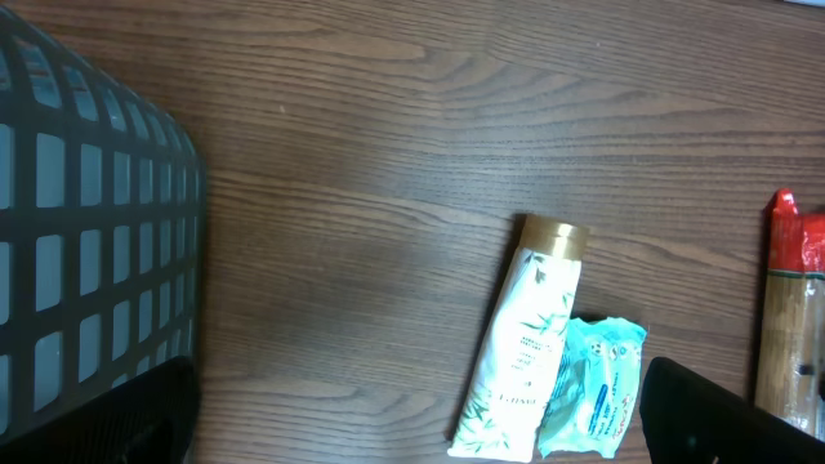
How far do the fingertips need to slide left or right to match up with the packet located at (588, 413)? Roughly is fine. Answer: The lateral shift required before the jaws line up with the packet located at (588, 413) is 0.14 m to the right.
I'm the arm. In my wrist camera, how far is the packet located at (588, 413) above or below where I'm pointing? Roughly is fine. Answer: In the gripper's frame, the packet located at (588, 413) sits relative to its pointing line, up or down, at 0.20 m down.
